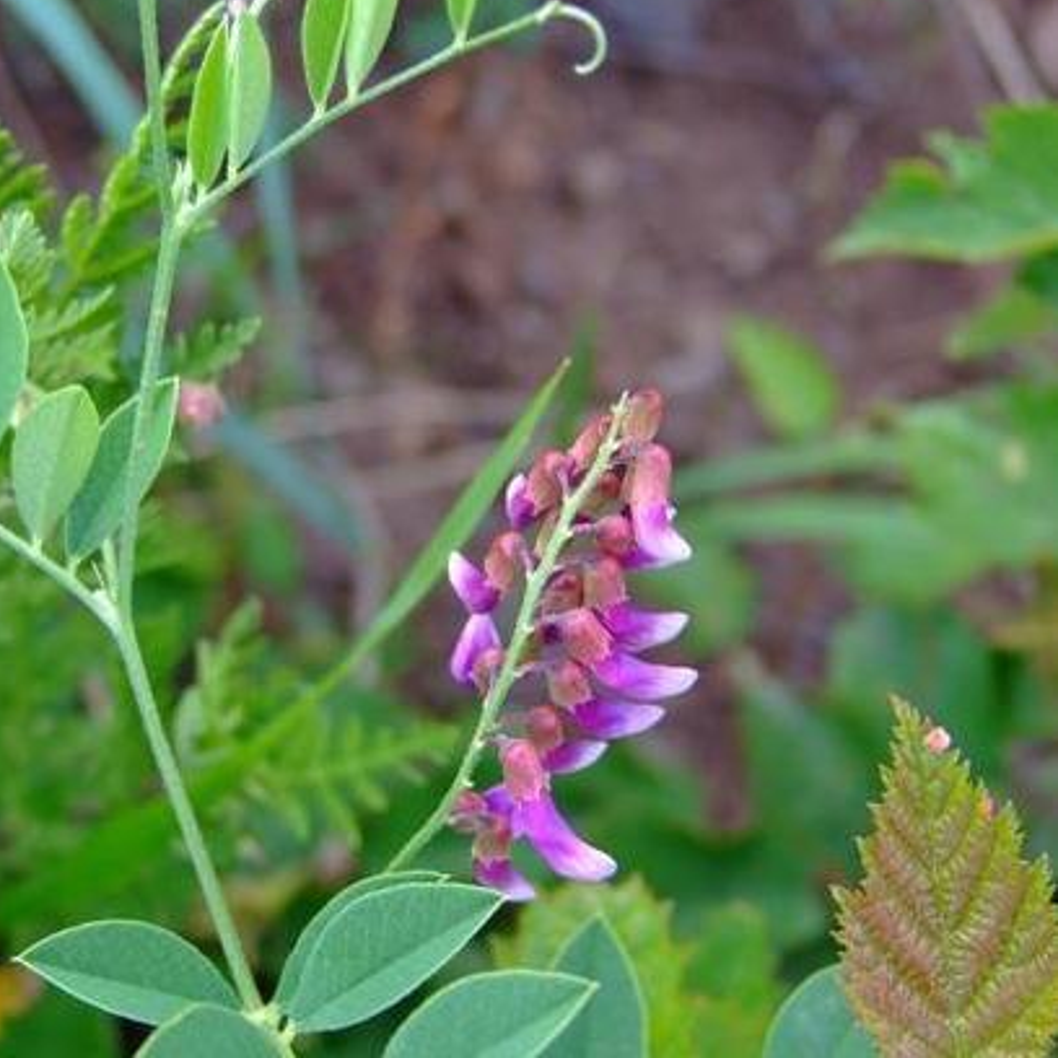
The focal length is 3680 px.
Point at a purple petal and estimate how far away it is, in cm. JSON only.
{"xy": [561, 841], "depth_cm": 37.3}
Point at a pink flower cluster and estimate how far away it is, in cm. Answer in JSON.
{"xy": [569, 639], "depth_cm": 36.5}
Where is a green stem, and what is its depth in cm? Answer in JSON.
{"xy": [512, 649], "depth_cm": 36.1}
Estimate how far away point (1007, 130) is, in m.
0.538
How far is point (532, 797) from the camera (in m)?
0.366
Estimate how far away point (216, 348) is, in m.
0.428
